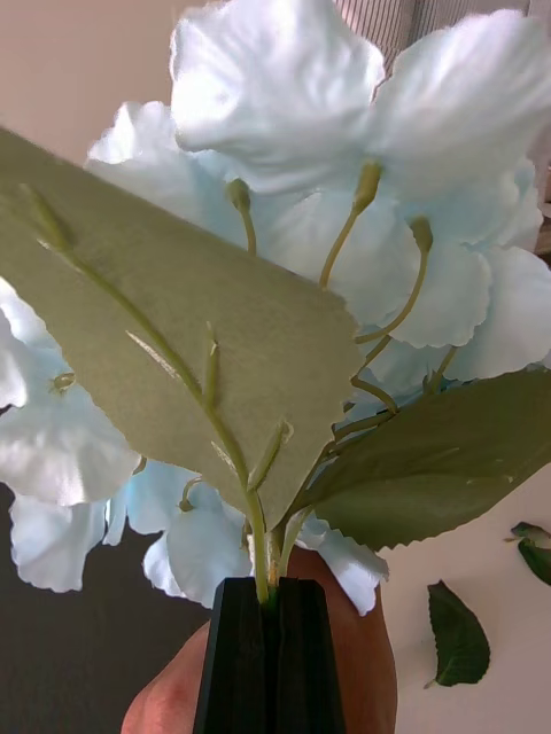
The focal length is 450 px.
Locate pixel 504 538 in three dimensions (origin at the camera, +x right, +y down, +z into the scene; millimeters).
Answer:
(291, 216, 561)

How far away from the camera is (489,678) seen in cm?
42.6

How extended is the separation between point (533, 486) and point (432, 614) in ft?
1.040

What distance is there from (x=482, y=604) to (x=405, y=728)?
0.532 feet

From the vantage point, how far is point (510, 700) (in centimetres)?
41.3

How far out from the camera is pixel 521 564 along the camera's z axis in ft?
1.753

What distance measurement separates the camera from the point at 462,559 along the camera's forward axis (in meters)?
0.529

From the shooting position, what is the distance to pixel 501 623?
1.548ft

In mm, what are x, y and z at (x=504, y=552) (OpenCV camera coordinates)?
(283, 227, 546)

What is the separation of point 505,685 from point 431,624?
7.8 centimetres

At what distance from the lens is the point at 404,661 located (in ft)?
1.400

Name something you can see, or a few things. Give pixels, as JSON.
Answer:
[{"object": "blue flower", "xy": [344, 172]}]

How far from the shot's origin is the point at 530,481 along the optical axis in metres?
0.653

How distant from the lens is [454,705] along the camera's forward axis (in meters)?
0.403
